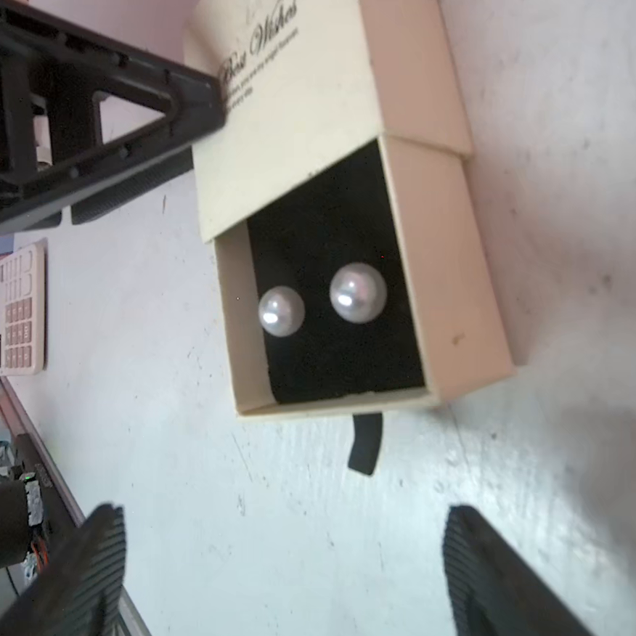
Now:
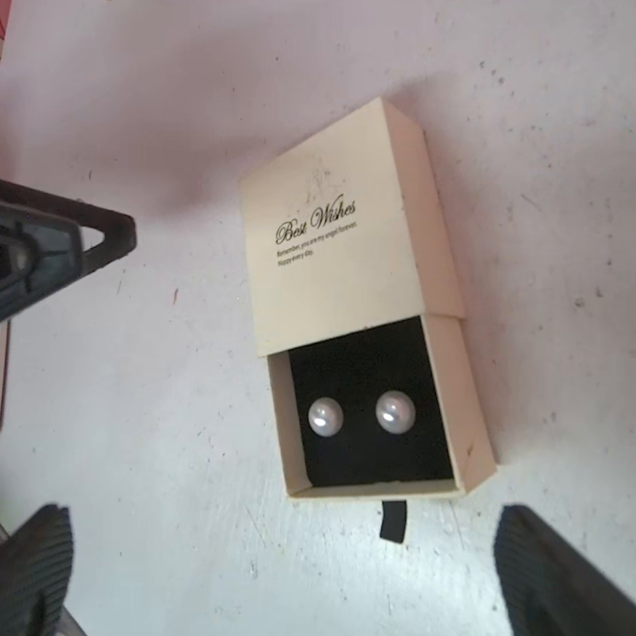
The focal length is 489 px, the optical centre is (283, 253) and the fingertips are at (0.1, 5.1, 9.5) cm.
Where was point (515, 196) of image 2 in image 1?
out of view
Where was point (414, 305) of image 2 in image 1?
[369, 124]
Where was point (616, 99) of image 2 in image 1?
out of view
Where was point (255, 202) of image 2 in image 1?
[196, 46]
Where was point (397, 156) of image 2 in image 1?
out of view
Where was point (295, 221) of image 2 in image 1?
[235, 54]
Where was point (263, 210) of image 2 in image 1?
[203, 54]
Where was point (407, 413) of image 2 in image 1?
[371, 293]
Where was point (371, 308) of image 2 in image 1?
[317, 145]
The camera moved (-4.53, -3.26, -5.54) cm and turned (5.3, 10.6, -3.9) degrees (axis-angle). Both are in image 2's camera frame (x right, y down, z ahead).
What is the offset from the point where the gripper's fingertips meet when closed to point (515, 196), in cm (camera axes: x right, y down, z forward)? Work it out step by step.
Match in image 1: out of view, so can't triangulate
Depth by eye ~ 18.7 cm
Right of the camera = (x - centre x) * depth / focal length = (515 - 283) * 18.7 / 489 = 8.9 cm
Down from the camera = (y - centre y) * depth / focal length = (196 - 253) * 18.7 / 489 = -2.2 cm
Offset = (right, down, depth) - fingertips = (8.9, -2.2, 18.7) - (0.1, 5.1, 9.5) = (8.8, -7.3, 9.2) cm
Between the fingers? no
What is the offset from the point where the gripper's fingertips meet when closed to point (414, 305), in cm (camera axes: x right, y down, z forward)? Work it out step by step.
Match in image 1: (369, 124)
Lens distortion: small
With the camera's turn undone = (369, 124) rotated by (-5.3, -10.6, 3.9) degrees = (284, 176)
Parallax in x = 284 - 414 = -130 px
Pixels from centre = 284 - 283 = 1 px
Depth = (focal length * move right - pixels from centre * move ahead) / parallax = (489 * (-4.53) - 1 * (-5.54)) / (-130) = (-2215.17 - (-5.54)) / (-130) = -2209.63 / (-130) = 17.0 cm
Right of the camera = (x - centre x) * depth / focal length = (414 - 283) * 17.0 / 489 = 4.6 cm
Down from the camera = (y - centre y) * depth / focal length = (305 - 253) * 17.0 / 489 = 1.8 cm
Offset = (right, down, depth) - fingertips = (4.6, 1.8, 17.0) - (0.1, 5.1, 9.5) = (4.5, -3.3, 7.5) cm
Between the fingers? no
